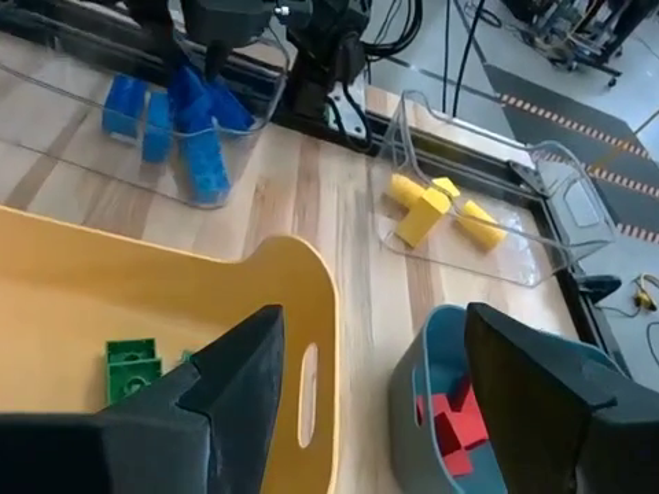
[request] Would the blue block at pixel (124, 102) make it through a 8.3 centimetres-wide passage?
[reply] Yes.
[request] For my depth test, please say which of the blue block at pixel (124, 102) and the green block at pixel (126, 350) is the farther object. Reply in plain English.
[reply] It's the blue block.
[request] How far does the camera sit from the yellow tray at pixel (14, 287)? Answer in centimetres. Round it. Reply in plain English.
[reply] Depth: 31 centimetres.
